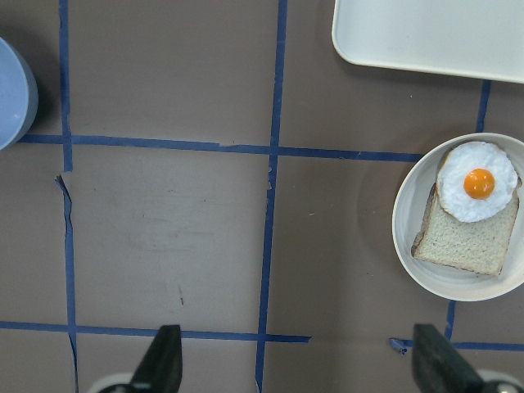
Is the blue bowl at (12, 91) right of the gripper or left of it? left
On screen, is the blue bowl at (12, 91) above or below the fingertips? above
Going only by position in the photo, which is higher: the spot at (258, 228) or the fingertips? the spot at (258, 228)
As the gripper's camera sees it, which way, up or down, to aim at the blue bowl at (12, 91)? up
